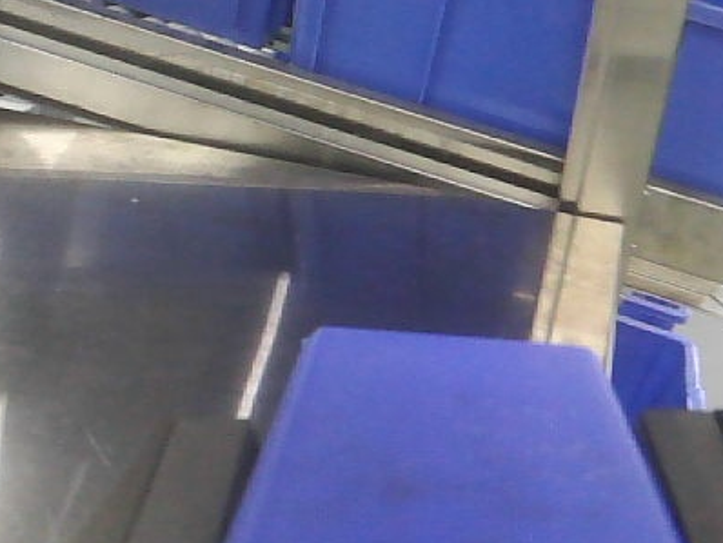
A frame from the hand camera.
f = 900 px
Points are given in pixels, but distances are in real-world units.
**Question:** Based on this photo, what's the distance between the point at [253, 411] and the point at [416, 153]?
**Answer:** 339 mm

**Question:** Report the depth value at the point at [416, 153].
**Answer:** 743 mm

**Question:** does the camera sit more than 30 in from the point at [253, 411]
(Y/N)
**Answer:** N

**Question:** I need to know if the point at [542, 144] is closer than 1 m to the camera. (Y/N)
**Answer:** Y

